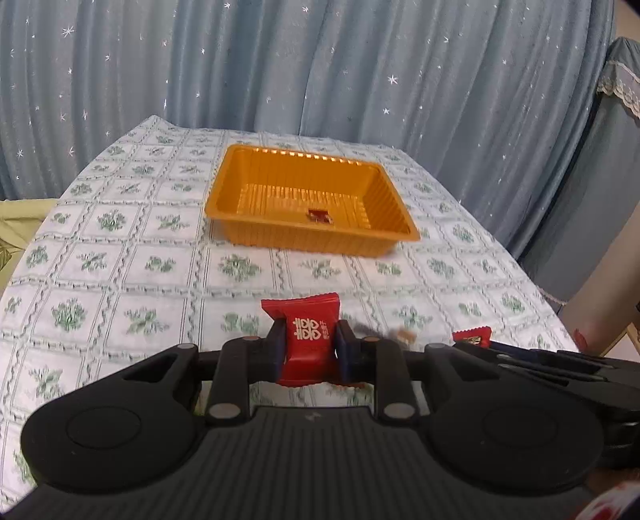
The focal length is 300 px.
Q1. Verify: the orange tray at pixel column 256, row 236 has smaller depth from the camera than pixel column 470, row 186.
A1. Yep.

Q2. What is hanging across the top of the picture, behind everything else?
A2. It is a blue-grey curtain with small white stars on it.

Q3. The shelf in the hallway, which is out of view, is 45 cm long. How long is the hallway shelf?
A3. The hallway shelf is 45 cm long.

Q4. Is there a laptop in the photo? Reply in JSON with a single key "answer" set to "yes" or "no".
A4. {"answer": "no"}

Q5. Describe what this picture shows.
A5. A black gripper holds a small red packet over a surface with a leafy patterned cover, with an orange plastic tray further back and a starry curtain behind.

Q6. please estimate depth for pixel column 108, row 238
I need it in centimetres. Roughly is fine. Use a full sentence.
A6. The picture puts pixel column 108, row 238 at a depth of 34 cm.

Q7. Give me the depth of pixel column 117, row 298. I need it in centimetres. Roughly is fine. Use a full sentence.
A7. In camera coordinates, pixel column 117, row 298 has a depth of 28 cm.

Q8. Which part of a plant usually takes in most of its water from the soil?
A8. The roots

